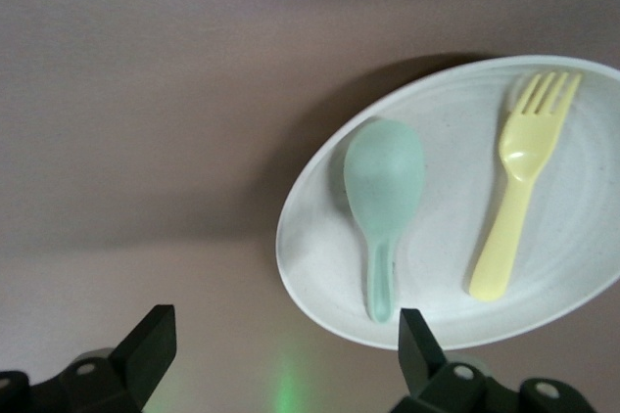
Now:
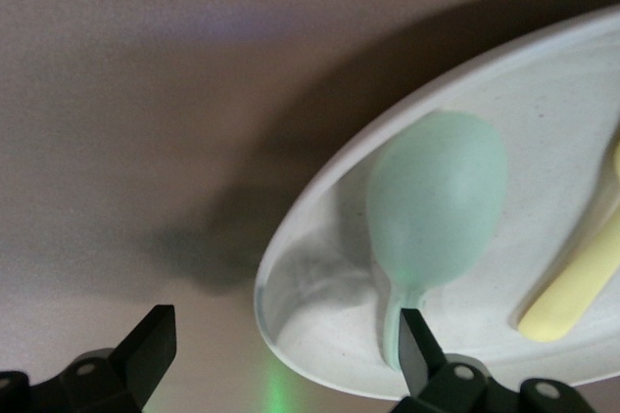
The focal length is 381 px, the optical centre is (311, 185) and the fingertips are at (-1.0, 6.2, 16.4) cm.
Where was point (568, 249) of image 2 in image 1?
[488, 219]
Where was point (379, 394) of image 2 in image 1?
[366, 340]
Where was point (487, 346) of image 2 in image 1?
[448, 308]
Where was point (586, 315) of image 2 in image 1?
[513, 274]
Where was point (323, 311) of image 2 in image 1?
[321, 261]
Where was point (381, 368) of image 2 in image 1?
[367, 321]
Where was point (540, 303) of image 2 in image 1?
[479, 266]
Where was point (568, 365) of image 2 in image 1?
[508, 320]
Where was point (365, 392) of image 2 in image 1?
[355, 337]
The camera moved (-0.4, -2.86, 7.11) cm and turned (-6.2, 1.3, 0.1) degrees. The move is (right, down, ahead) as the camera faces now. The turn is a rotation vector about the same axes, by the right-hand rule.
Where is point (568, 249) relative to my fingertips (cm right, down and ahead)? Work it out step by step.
Match in image 1: (488, 219)
Lens distortion: small
With the camera's turn undone = (488, 219) rotated by (6.2, -1.3, -0.1) degrees = (477, 177)
Parallax in x = 477 - 568 = -91 px
Pixels from centre = 477 - 311 = 166 px
Depth = (focal length × move right - pixels from centre × move ahead) / parallax = (381 × (-0.4) - 166 × 7.11) / (-91) = (-152.4 - 1180.26) / (-91) = -1332.66 / (-91) = 14.6 cm
Right of the camera ≈ 10.0 cm
Down from the camera ≈ 2.5 cm
Offset = (right, down, depth) - fingertips = (10.0, 2.5, 14.6) - (-1.0, 6.2, 16.4) = (11.0, -3.7, -1.8) cm
Is that point where the fingertips would close? no
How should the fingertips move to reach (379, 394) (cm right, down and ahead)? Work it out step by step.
Match in image 1: (366, 340)
Lens distortion: small
With the camera's turn undone = (366, 340) rotated by (6.2, -1.3, -0.1) degrees = (356, 293)
Parallax in y = 293 - 394 = -101 px
Pixels from centre = 293 - 185 = 108 px
Depth = (focal length × move down - pixels from centre × move ahead) / parallax = (381 × (-2.86) - 108 × 7.11) / (-101) = (-1089.66 - 767.88) / (-101) = -1857.54 / (-101) = 18.4 cm
Right of the camera = (x - centre x) × depth / focal length = (379 - 311) × 18.4 / 381 = 3.3 cm
Down from the camera = (y - centre y) × depth / focal length = (394 - 185) × 18.4 / 381 = 10.1 cm
Offset = (right, down, depth) - fingertips = (3.3, 10.1, 18.4) - (-1.0, 6.2, 16.4) = (4.3, 3.9, 2.0) cm
Is that point where the fingertips would close? no
